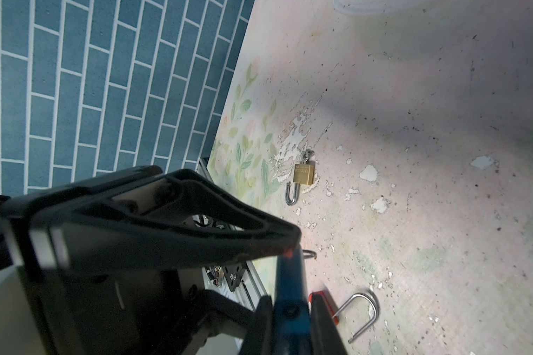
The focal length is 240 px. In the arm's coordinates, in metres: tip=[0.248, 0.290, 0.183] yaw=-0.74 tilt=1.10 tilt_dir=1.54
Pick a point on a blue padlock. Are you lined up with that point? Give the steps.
Blue padlock: at (288, 280)
Going straight down, the gripper lands at: (448, 273)
Error right in the image ~ 0.005 m (as if seen from straight overhead; perspective puts the point's pixel left of the landing spot)
Error up in the image ~ 0.011 m (as if seen from straight overhead; perspective puts the point's pixel below the landing spot)
Image right, in the arm's axes = (cos(yaw), sin(yaw)) = (cos(-0.74), sin(-0.74)) = (0.738, -0.674)
Image up, in the arm's axes = (-sin(yaw), cos(yaw)) = (0.674, 0.738)
Move = error right * image right + error up * image up = 0.005 * (0.738, -0.674) + 0.011 * (0.674, 0.738) = (0.011, 0.005) m
Goal = tip + move = (0.248, 0.290) + (0.011, 0.005) = (0.259, 0.295) m
Length of the move = sqrt(0.011**2 + 0.005**2) = 0.012 m
Lined up (within 0.02 m)? 0.012 < 0.02, so yes
